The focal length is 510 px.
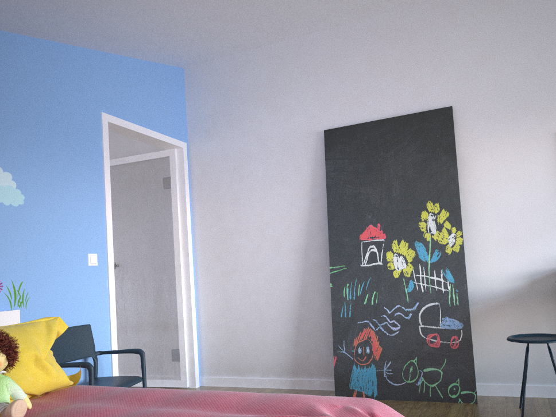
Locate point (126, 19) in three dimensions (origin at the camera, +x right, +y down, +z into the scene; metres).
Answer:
(-0.91, -1.13, 3.13)

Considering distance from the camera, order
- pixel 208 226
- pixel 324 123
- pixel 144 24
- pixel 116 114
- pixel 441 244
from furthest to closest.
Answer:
pixel 208 226
pixel 324 123
pixel 116 114
pixel 441 244
pixel 144 24

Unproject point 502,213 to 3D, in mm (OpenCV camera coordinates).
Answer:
(1522, 34, 3465)

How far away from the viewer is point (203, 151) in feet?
14.8

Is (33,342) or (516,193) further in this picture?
(516,193)

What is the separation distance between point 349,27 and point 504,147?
4.93 feet

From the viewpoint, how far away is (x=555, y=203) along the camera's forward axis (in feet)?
11.0

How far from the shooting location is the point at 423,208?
3587 millimetres

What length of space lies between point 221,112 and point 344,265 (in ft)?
5.74

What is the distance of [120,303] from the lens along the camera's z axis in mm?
4554

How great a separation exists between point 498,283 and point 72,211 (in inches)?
113

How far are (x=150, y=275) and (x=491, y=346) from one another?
282 cm

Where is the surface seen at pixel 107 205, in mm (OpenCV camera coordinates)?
(-1188, -21, 3538)

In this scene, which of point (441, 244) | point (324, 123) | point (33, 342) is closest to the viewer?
point (33, 342)

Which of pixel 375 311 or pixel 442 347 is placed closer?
pixel 442 347

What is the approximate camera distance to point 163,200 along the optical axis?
4497 millimetres

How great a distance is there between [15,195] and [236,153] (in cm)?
191

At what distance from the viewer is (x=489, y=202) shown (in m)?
3.51

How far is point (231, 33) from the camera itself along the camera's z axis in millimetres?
3812

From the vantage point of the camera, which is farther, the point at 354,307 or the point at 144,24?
the point at 354,307

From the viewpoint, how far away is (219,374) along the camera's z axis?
167 inches

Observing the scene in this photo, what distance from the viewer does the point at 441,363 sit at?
333 centimetres

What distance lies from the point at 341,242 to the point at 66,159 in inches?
78.1
